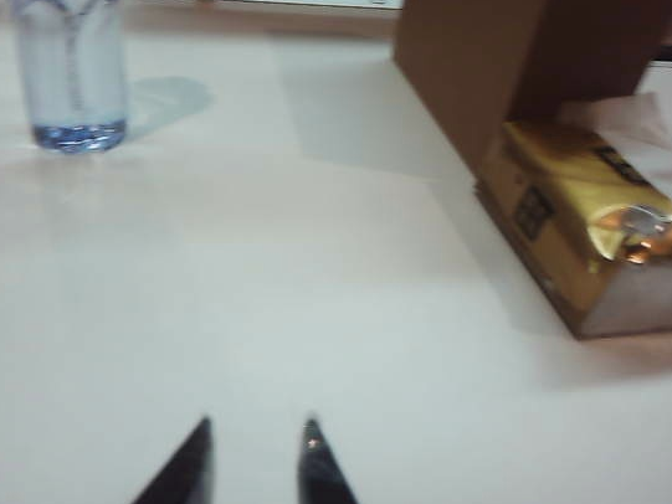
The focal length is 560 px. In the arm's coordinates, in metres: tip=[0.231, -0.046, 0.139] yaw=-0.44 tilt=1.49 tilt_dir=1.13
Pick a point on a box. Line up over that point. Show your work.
Box: at (501, 29)
Going straight down, the gripper lands: below the picture
Gap right in the picture ≈ 0.130 m
Gap up in the picture ≈ 0.323 m
Picture right, in the arm's axes = (cos(yaw), sin(yaw)) = (cos(-0.44), sin(-0.44)) = (0.905, -0.426)
Picture up, in the arm's axes = (-sin(yaw), cos(yaw)) = (0.426, 0.905)
Move = gap right · picture right + gap up · picture up = 0.130 · (0.905, -0.426) + 0.323 · (0.426, 0.905) = (0.255, 0.237) m
Target = tip + move = (0.231, -0.046) + (0.255, 0.237) = (0.486, 0.191) m
Distance to move = √(0.255² + 0.237²) = 0.348 m
Lined up before the move (within 0.02 m)? 0.348 ≥ 0.02, so no
